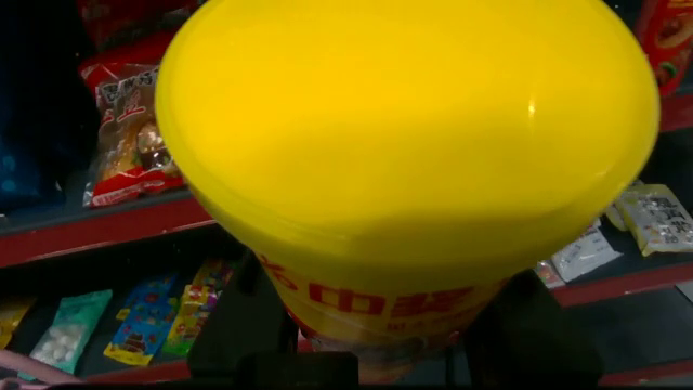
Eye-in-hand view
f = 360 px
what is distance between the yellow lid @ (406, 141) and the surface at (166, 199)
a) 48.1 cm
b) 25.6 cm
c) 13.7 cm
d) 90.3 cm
a
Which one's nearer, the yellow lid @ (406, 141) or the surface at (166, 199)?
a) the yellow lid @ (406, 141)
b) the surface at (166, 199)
a
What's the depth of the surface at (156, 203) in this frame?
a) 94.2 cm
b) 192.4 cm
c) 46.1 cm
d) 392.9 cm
c
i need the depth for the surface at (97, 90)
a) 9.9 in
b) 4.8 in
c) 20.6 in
c
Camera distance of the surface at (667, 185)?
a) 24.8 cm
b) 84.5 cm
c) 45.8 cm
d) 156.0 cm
b
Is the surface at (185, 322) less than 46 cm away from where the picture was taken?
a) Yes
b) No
b
